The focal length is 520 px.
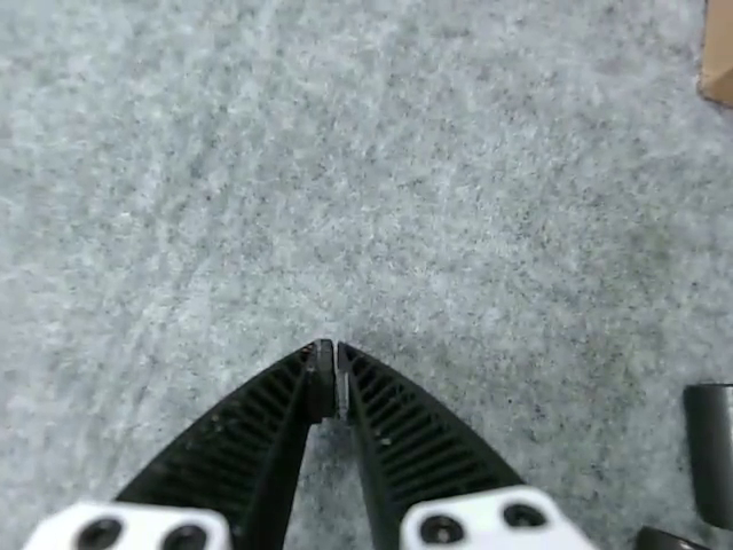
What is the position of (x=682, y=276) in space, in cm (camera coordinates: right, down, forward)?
(8.7, 0.3, 13.8)

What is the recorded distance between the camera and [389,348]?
0.134 m

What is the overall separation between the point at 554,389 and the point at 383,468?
0.213 feet

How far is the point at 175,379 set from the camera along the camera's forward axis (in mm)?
131

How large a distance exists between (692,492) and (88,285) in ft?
0.520

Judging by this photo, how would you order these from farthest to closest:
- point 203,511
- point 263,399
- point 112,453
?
point 112,453, point 263,399, point 203,511

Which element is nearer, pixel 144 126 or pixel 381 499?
pixel 381 499

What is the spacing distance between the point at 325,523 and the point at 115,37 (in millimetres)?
142

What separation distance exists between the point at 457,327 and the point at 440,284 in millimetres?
12

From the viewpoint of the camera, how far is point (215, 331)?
0.133 meters

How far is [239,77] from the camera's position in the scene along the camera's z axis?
14.5cm

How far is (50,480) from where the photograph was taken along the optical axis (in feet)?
0.413

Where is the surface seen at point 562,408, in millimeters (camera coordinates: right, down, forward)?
(53, 36, 132)

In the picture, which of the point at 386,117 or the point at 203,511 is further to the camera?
the point at 386,117

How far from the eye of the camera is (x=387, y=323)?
13.4 centimetres

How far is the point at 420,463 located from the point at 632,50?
131mm

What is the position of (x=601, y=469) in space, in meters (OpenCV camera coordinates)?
(0.061, 0.049, 0.128)

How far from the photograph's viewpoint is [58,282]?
13.4 centimetres

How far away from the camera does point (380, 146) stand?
14.1 centimetres

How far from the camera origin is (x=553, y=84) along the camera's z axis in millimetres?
146

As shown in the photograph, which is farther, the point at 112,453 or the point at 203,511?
the point at 112,453

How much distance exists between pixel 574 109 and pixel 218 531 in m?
0.135

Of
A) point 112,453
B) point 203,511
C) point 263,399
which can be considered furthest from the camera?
point 112,453
